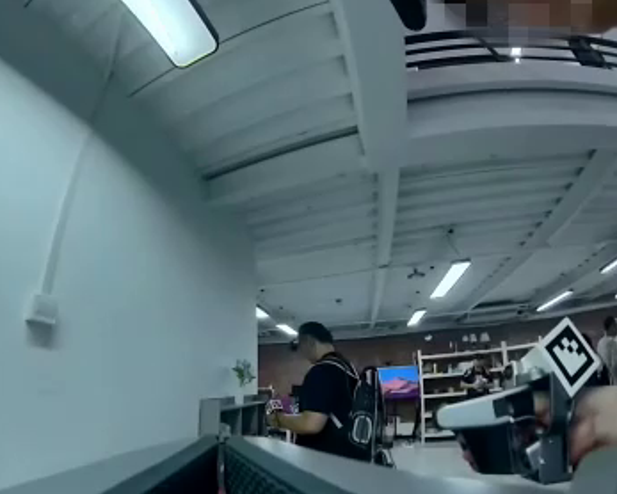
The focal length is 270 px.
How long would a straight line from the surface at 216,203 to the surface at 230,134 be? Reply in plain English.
The segment joining the surface at 216,203 and the surface at 230,134 has a length of 50.5 cm.
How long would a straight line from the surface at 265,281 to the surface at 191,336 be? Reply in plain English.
The segment joining the surface at 265,281 and the surface at 191,336 has a length of 223.3 cm.
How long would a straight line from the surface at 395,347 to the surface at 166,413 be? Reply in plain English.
The segment joining the surface at 395,347 and the surface at 166,413 has a length of 434.0 cm.
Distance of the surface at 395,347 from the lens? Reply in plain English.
Looking through the camera, the surface at 395,347 is about 461.1 cm away.
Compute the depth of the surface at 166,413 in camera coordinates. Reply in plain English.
The depth of the surface at 166,413 is 97.3 cm.
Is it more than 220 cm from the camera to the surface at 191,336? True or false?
false
